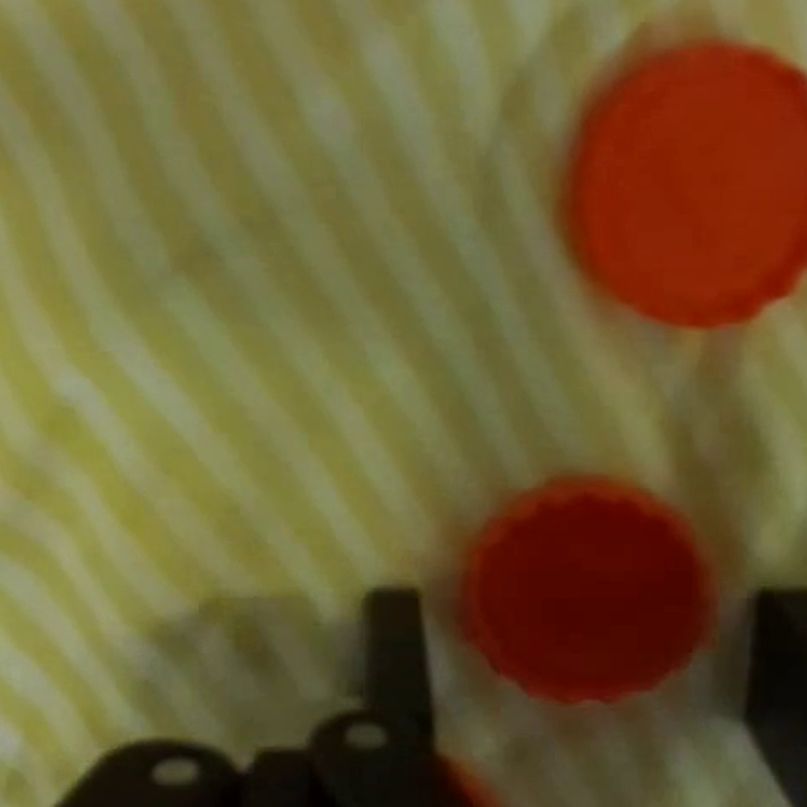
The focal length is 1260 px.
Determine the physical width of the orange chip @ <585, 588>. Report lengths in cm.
2.9
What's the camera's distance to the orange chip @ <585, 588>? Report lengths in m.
0.151
